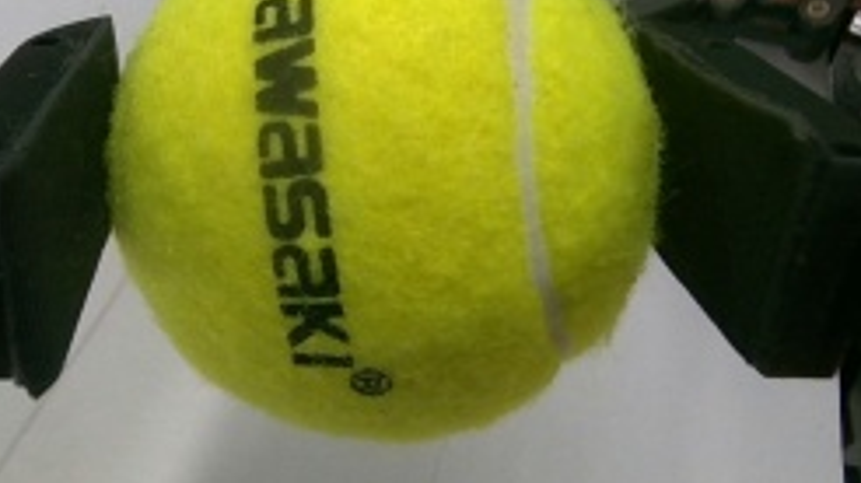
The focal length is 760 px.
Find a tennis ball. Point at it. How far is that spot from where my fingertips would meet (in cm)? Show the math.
Where the fingertips would meet: at (355, 103), depth ≈ 10.8 cm
Tennis ball: at (379, 159), depth ≈ 6.2 cm
Forward = object depth - fingertip depth = 6.2 - 10.8 = -4.6 cm
Right of the fingertips ≈ 0.0 cm
Down from the fingertips ≈ 0.6 cm
Straight-line distance = √(forward² + right² + down²) = √((-4.6)² + 0.0² + 0.6²) = 4.6 cm
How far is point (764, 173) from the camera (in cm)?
7.6
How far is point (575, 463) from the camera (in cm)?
19.8
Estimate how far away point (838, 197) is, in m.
0.07
